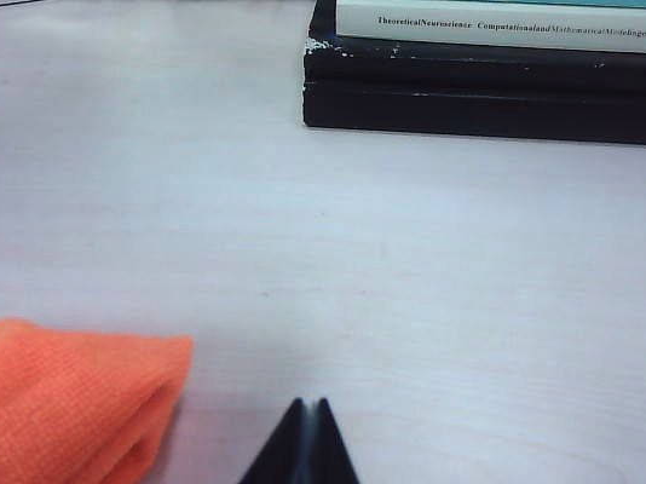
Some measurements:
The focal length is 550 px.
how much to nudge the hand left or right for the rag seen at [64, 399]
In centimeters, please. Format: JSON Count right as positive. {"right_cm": -7.8}
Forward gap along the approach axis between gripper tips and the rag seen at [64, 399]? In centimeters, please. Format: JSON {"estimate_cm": 4.2}
